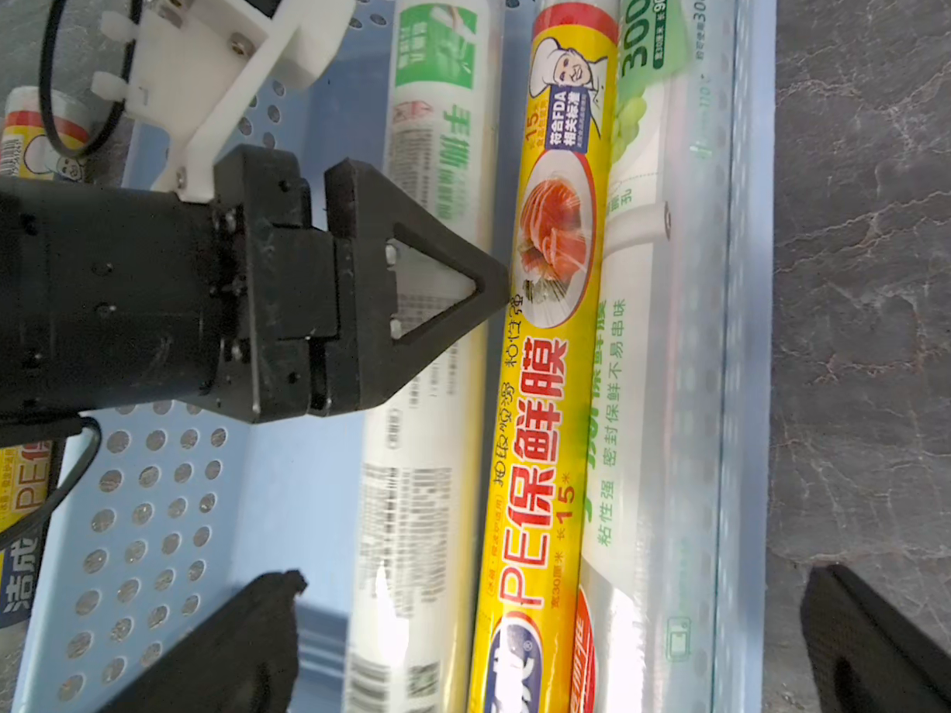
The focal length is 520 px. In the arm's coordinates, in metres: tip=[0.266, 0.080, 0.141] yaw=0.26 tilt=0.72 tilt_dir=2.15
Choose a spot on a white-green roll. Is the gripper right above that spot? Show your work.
White-green roll: at (416, 510)
Where the gripper would land: (617, 533)
Gap right in the picture ≈ -0.079 m
Gap up in the picture ≈ 0.003 m
Picture right, in the arm's axes = (cos(yaw), sin(yaw)) = (cos(0.26), sin(0.26)) = (0.966, 0.257)
Picture up, in the arm's axes = (-sin(yaw), cos(yaw)) = (-0.257, 0.966)
Move = gap right · picture right + gap up · picture up = -0.079 · (0.966, 0.257) + 0.003 · (-0.257, 0.966) = (-0.077, -0.017) m
Goal = tip + move = (0.266, 0.080) + (-0.077, -0.017) = (0.189, 0.063) m
Distance to move = √((-0.077)² + (-0.017)²) = 0.079 m
Lined up (within 0.02 m)? 0.079 ≥ 0.02, so no
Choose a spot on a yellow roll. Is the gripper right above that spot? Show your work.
Yellow roll: at (540, 428)
Where the gripper would land: (617, 533)
Gap right in the picture ≈ -0.031 m
Gap up in the picture ≈ 0.033 m
Picture right, in the arm's axes = (cos(yaw), sin(yaw)) = (cos(0.26), sin(0.26)) = (0.966, 0.257)
Picture up, in the arm's axes = (-sin(yaw), cos(yaw)) = (-0.257, 0.966)
Move = gap right · picture right + gap up · picture up = -0.031 · (0.966, 0.257) + 0.033 · (-0.257, 0.966) = (-0.038, 0.024) m
Goal = tip + move = (0.266, 0.080) + (-0.038, 0.024) = (0.228, 0.104) m
Distance to move = √((-0.038)² + 0.024²) = 0.045 m
Lined up (within 0.02 m)? 0.045 ≥ 0.02, so no
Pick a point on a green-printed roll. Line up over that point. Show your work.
Green-printed roll: at (660, 390)
Where the gripper would land: (617, 533)
Gap right in the picture ≈ 0.016 m
Gap up in the picture ≈ 0.045 m
Picture right, in the arm's axes = (cos(yaw), sin(yaw)) = (cos(0.26), sin(0.26)) = (0.966, 0.257)
Picture up, in the arm's axes = (-sin(yaw), cos(yaw)) = (-0.257, 0.966)
Move = gap right · picture right + gap up · picture up = 0.016 · (0.966, 0.257) + 0.045 · (-0.257, 0.966) = (0.004, 0.048) m
Goal = tip + move = (0.266, 0.080) + (0.004, 0.048) = (0.270, 0.128) m
Distance to move = √(0.004² + 0.048²) = 0.048 m
Lined up before the move (within 0.02 m)? 0.048 ≥ 0.02, so no
